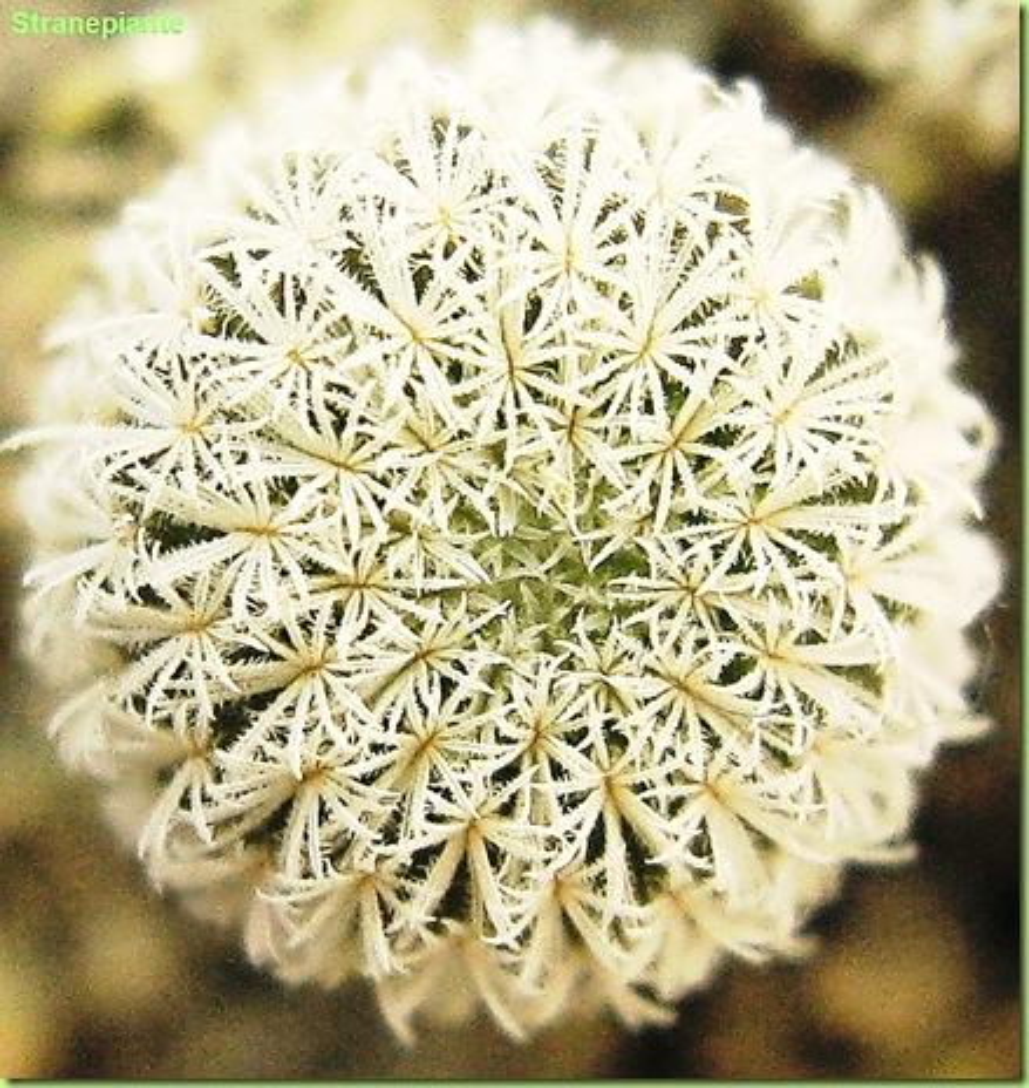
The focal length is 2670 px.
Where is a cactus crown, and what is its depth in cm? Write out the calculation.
Pixel: (512, 526)
Edges: (476, 997), (547, 26)
Span in pixels = sqrt((547 - 476)^2 + (997 - 26)^2) = 974 px
Real span: about 3.0 cm
Depth = focal length * real span / span in pixels = 2670 * 3.0 / 974 = 8.2 cm
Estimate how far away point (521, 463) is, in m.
0.08
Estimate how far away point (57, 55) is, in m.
0.10
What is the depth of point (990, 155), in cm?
10.1
